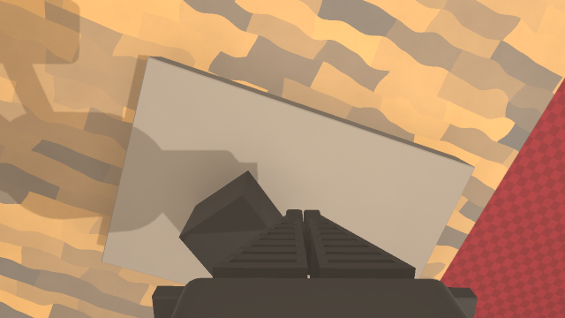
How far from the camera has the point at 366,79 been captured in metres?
0.261

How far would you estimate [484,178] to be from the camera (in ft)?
0.932

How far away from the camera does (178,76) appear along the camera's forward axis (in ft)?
0.748

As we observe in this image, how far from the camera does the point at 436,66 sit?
0.851 ft

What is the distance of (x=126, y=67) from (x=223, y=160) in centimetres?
9.8

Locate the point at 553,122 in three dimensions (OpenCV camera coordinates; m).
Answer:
(0.716, -0.097, 0.939)

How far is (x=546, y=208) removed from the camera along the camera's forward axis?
3.304 feet

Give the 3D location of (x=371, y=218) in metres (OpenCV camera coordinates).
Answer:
(0.065, 0.043, 0.259)

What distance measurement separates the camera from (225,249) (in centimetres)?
21.1

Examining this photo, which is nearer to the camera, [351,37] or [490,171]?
[351,37]

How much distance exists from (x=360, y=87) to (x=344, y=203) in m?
0.086

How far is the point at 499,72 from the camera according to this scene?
0.261m

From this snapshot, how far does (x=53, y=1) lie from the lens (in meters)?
0.242

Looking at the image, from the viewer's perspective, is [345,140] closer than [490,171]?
Yes

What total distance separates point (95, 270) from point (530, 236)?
114.9 cm

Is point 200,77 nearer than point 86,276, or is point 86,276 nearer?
point 200,77

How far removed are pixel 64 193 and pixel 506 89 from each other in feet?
1.142
